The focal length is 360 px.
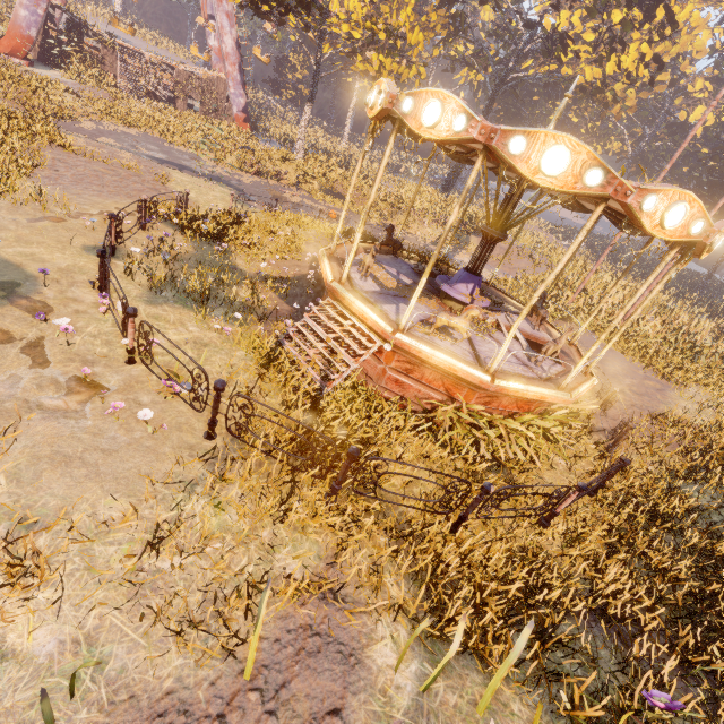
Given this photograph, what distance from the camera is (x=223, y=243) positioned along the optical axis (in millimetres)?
10547

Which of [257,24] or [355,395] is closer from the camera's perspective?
[355,395]

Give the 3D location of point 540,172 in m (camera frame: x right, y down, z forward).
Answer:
(2.55, -2.71, 5.18)

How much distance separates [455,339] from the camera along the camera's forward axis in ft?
26.6

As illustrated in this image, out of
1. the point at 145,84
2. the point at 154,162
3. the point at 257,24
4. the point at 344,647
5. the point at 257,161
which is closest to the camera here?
the point at 344,647

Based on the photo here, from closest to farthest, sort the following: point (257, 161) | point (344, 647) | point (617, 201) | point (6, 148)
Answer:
1. point (344, 647)
2. point (617, 201)
3. point (6, 148)
4. point (257, 161)

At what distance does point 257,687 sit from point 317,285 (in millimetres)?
9806

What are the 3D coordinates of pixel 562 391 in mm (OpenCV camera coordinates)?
(4134, 617, 7453)

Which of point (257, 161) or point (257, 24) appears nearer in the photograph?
point (257, 161)

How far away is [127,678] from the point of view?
10.3ft

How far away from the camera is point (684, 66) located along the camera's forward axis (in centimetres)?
2881

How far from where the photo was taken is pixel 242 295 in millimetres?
9547

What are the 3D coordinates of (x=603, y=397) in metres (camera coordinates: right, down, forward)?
(7.28, 1.07, 10.91)

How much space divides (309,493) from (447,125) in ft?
19.0

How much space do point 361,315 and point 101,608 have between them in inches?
225

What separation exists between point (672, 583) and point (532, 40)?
4078 centimetres

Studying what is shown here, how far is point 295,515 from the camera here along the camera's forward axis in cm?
467

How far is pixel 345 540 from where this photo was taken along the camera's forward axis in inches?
196

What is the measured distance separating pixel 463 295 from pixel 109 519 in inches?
328

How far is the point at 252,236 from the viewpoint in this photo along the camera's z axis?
11.6m

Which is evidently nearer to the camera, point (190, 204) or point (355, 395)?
point (355, 395)

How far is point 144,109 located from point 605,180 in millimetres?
33323

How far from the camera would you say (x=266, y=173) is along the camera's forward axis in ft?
79.6
